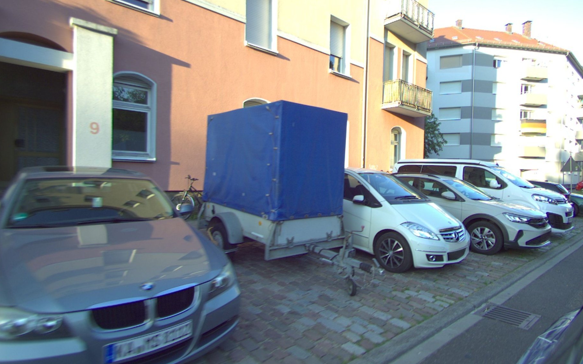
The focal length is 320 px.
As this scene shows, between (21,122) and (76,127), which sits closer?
(76,127)

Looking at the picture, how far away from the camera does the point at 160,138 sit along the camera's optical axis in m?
8.13

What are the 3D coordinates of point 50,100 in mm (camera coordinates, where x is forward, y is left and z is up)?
(8365, 6329, 2073)

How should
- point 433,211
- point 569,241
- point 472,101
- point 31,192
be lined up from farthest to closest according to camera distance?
1. point 472,101
2. point 569,241
3. point 433,211
4. point 31,192

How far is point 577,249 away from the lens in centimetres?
693

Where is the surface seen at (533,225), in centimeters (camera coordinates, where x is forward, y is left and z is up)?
(595, -451, -78)

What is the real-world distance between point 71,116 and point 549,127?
45.2m

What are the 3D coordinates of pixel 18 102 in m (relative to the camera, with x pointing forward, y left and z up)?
(7.96, 6.84, 1.92)

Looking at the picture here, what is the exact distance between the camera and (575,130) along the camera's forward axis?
4027cm

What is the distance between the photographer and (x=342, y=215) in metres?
4.96

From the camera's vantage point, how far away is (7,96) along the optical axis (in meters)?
7.82

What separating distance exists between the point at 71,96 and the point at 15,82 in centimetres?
239

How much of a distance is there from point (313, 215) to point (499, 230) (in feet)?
13.2

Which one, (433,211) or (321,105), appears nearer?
(321,105)

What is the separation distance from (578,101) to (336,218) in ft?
174

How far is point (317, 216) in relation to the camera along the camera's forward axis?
183 inches

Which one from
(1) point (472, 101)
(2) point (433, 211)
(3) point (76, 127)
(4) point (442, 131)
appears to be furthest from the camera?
(1) point (472, 101)

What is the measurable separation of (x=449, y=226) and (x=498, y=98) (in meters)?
37.6

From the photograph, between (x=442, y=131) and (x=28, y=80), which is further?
(x=442, y=131)

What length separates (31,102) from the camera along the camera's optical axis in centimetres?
812

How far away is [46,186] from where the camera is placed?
369 cm

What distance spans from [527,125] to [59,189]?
42620 millimetres

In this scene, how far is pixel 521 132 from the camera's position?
35798 millimetres
